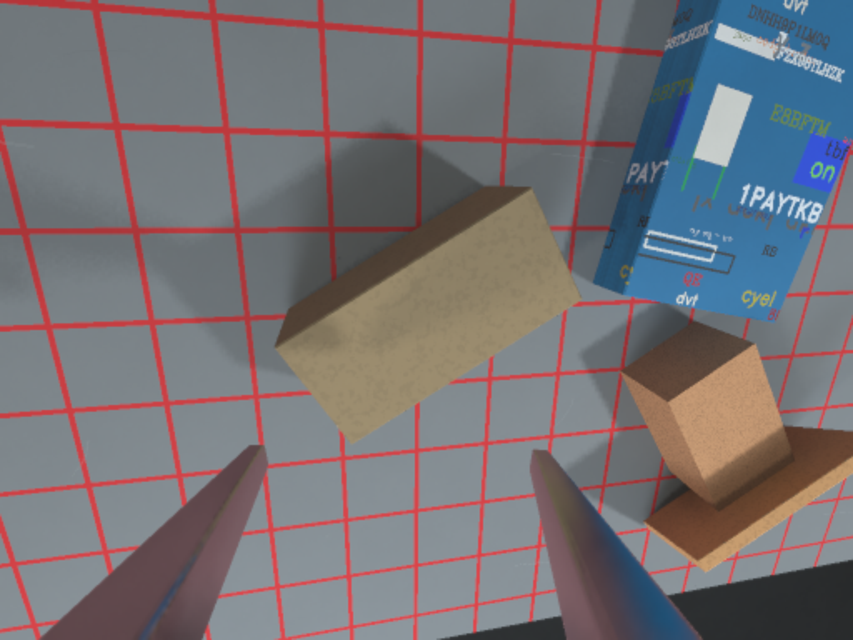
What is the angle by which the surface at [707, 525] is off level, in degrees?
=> 57
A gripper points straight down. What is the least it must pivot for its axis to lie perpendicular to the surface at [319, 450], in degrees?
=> 0
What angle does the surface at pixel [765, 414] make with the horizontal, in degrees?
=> 0
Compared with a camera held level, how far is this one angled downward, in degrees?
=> 69
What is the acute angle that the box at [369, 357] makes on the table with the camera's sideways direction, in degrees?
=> 30
